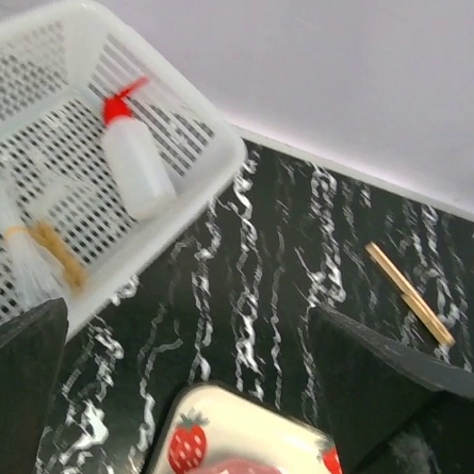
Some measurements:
Robot, how far forward along the gripper's axis is the basket at x=11, y=95 from your fingertips? Roughly is fine.
350 millimetres

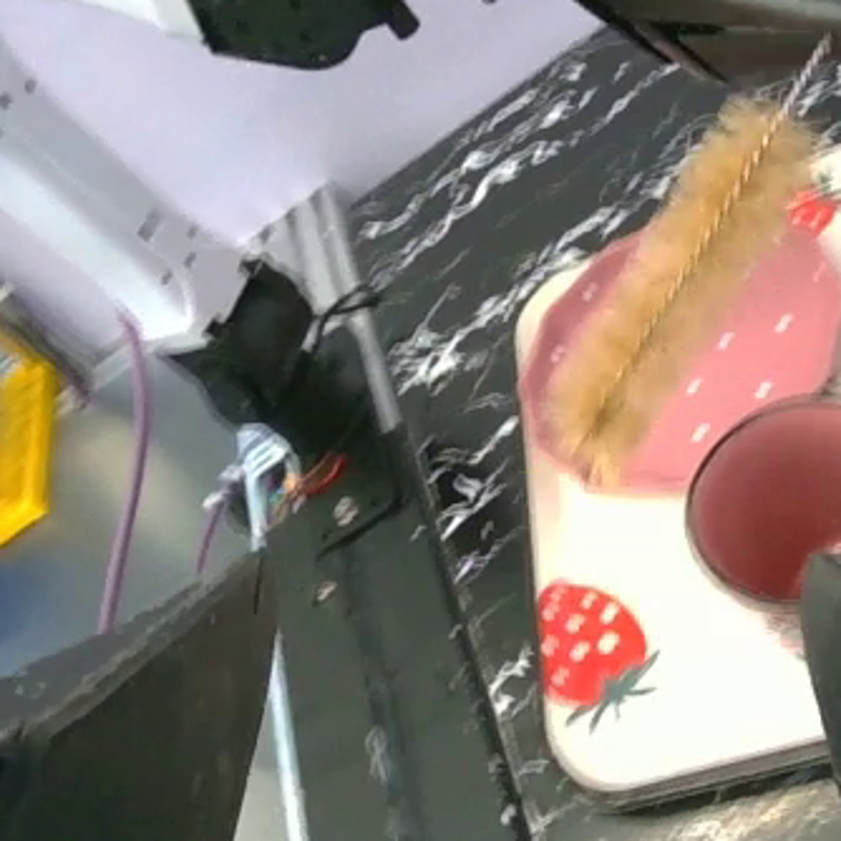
Robot, how far forward along the gripper's axis is the cup at x=809, y=477 from your fingertips? Roughly is fine.
161 millimetres

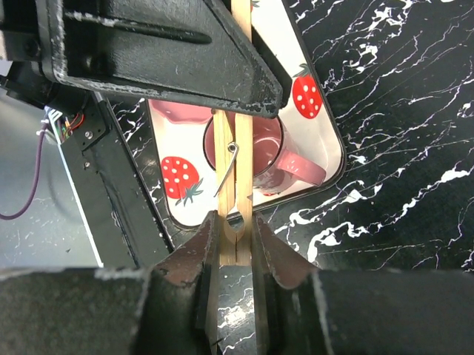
Robot, how far forward along the gripper's axis is the cup at x=278, y=164 from your fingertips? Roughly is fine.
113 millimetres

